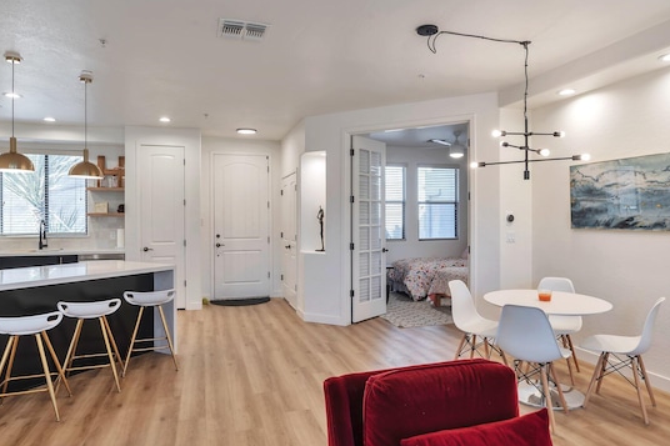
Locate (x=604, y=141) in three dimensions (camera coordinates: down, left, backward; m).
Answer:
(-0.72, -2.39, -3.82)

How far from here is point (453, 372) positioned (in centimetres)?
141

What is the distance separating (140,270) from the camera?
4065mm

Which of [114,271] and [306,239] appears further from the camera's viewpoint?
[306,239]

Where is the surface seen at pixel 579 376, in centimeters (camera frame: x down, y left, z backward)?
(130, -207, -370)

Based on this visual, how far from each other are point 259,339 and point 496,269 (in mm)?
2691

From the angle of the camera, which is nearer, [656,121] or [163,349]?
[656,121]

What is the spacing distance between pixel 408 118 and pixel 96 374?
13.2 ft

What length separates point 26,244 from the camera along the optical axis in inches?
250

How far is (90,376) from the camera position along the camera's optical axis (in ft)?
12.6

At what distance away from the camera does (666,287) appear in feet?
10.9

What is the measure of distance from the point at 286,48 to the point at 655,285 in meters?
3.43

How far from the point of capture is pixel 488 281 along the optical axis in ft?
15.0

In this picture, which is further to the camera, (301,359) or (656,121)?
(301,359)

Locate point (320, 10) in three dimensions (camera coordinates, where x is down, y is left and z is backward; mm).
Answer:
(-1345, 89, -2752)

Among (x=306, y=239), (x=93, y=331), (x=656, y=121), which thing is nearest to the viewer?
(x=656, y=121)

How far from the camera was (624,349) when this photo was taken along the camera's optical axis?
299cm

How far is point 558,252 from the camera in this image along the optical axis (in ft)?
14.2

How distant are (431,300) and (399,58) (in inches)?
164

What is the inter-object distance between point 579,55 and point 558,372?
2.70m

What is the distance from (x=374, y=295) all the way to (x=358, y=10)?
4005 millimetres

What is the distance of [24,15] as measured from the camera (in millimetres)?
2812

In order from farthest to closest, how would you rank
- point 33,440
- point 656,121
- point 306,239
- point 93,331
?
point 306,239
point 93,331
point 656,121
point 33,440
